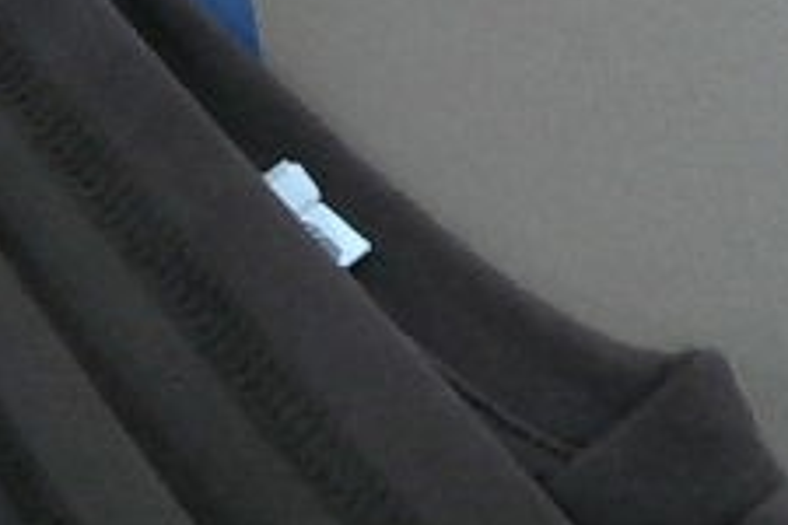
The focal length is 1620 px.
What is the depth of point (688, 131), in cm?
22.5
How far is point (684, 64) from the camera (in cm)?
23.0
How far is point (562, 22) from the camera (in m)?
0.235
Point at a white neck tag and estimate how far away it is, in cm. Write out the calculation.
Position in the image: (316, 225)
Opposite edges: (275, 166), (360, 264)
Size in pixels = √((360 - 275)² + (264 - 166)²) = 130 px
True size ≈ 1.9 cm
Distance = focal length × true size / size in pixels = 1620 × 1.9 / 130 = 23.7 cm
